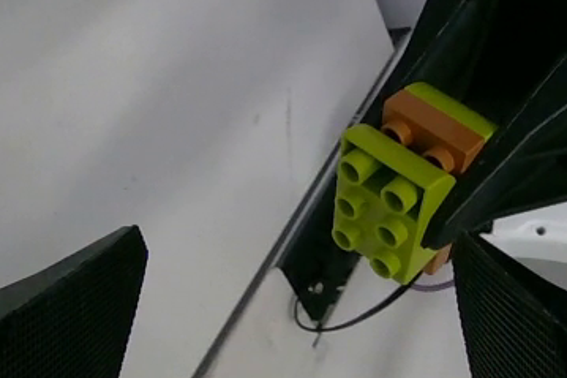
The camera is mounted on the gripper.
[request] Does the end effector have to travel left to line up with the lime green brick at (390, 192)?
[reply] no
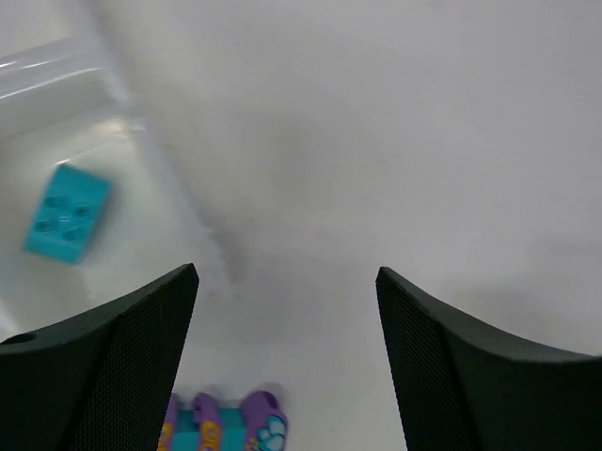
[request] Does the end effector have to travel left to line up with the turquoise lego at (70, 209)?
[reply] yes
